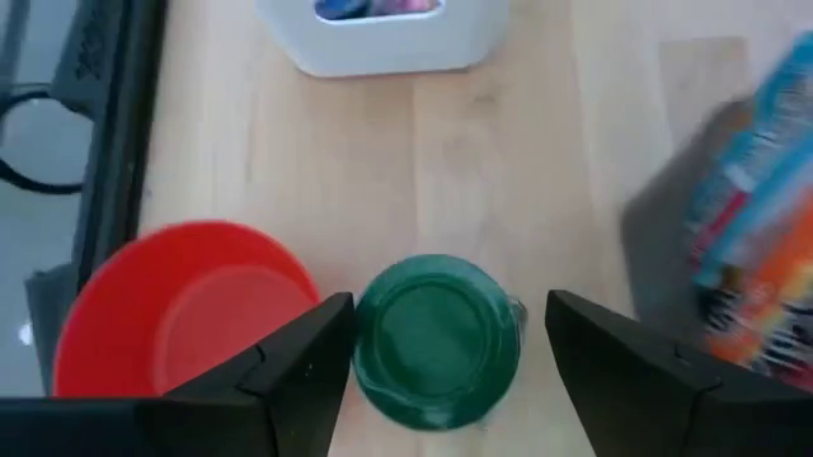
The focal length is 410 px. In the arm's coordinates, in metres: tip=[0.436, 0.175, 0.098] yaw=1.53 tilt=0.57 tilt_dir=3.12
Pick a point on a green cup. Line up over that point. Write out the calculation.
Green cup: pixel (436, 339)
Going straight down, the gripper lands at: (448, 304)
Error right in the picture: about -0.004 m
Error up in the picture: about -0.008 m
Picture right, in the arm's axes = (cos(yaw), sin(yaw)) = (cos(1.53), sin(1.53)) = (0.041, 0.999)
Picture up, in the arm's axes = (-sin(yaw), cos(yaw)) = (-0.999, 0.041)
Move = error right * picture right + error up * picture up = -0.004 * (0.041, 0.999) + (-0.008) * (-0.999, 0.041) = (0.008, -0.004) m
Target = tip + move = (0.436, 0.175) + (0.008, -0.004) = (0.444, 0.171) m
Length of the move = sqrt(0.008^2 + (-0.004)^2) = 0.009 m
Lined up to begin with (within 0.02 m)? 0.009 < 0.02, so yes
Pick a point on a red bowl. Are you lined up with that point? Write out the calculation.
Red bowl: pixel (178, 316)
Going straight down, the gripper lands at: (448, 304)
Error right in the picture: about -0.125 m
Error up in the picture: about 0.000 m
Picture right, in the arm's axes = (cos(yaw), sin(yaw)) = (cos(1.53), sin(1.53)) = (0.041, 0.999)
Picture up, in the arm's axes = (-sin(yaw), cos(yaw)) = (-0.999, 0.041)
Move = error right * picture right + error up * picture up = -0.125 * (0.041, 0.999) + 0.000 * (-0.999, 0.041) = (-0.005, -0.125) m
Target = tip + move = (0.436, 0.175) + (-0.005, -0.125) = (0.431, 0.050) m
Length of the move = sqrt((-0.005)^2 + (-0.125)^2) = 0.125 m
Lined up (within 0.02 m)? 0.125 >= 0.02, so no
